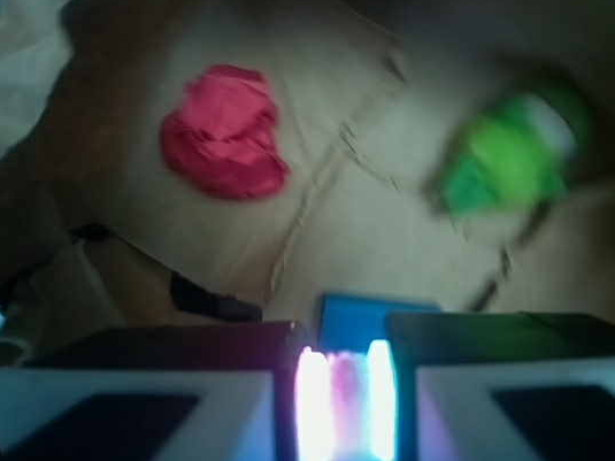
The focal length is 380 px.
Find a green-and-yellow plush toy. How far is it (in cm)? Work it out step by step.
Location: (504, 156)
Edge pixels: (431, 179), (589, 126)
Size in the image = sqrt((589 - 431)^2 + (179 - 126)^2) = 167 px
Actual size: about 7.2 cm
Distance = focal length * actual size / size in the image = 380 * 7.2 / 167 = 16.4 cm
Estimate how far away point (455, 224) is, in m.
0.19
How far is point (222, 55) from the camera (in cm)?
17.7
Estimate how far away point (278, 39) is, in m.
0.18
